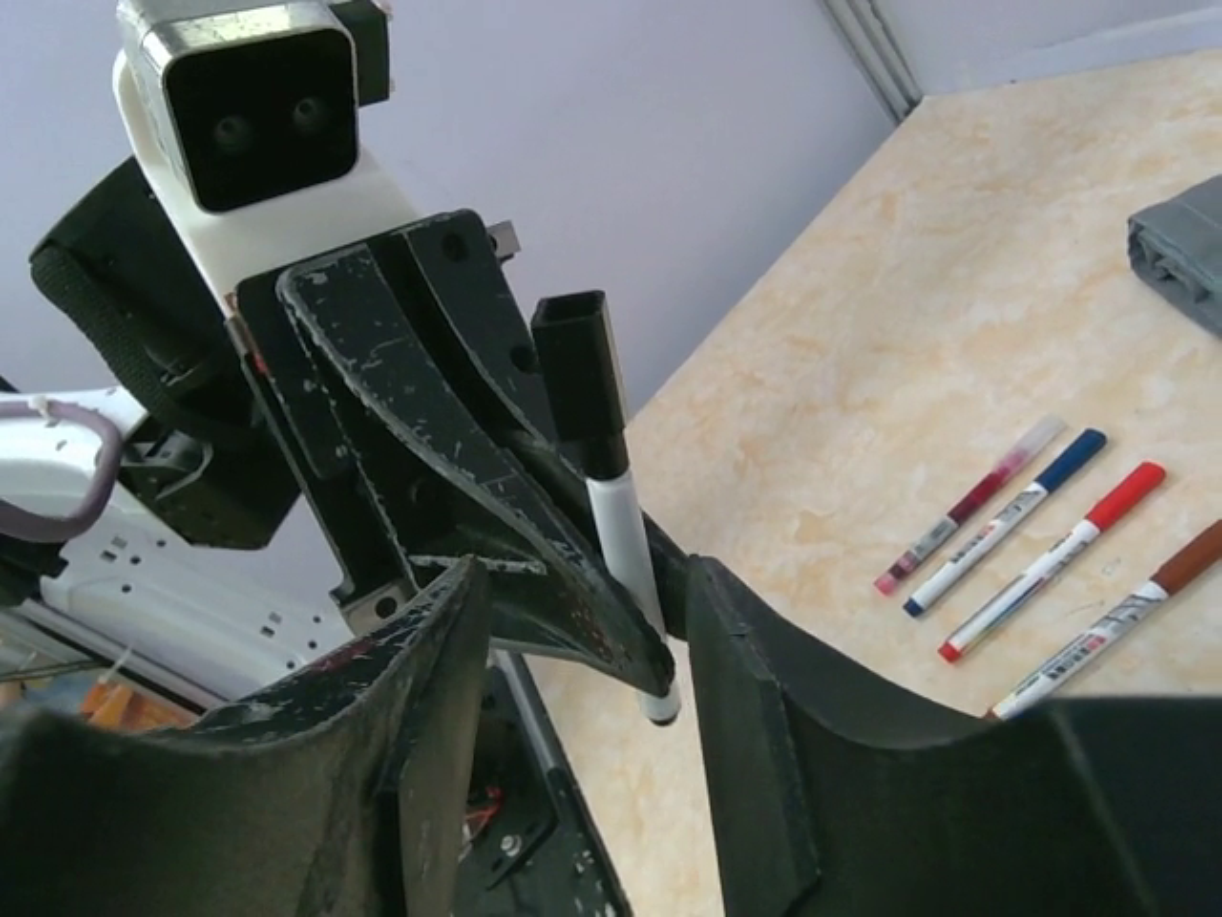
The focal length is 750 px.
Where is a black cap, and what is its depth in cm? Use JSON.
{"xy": [569, 325], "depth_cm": 12.2}
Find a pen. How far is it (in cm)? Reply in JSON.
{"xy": [1148, 476], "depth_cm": 36.7}
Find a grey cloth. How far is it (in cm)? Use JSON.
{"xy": [1173, 234], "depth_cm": 41.8}
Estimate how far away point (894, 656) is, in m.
0.413
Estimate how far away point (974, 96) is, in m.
0.733
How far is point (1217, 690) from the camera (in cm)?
30.2
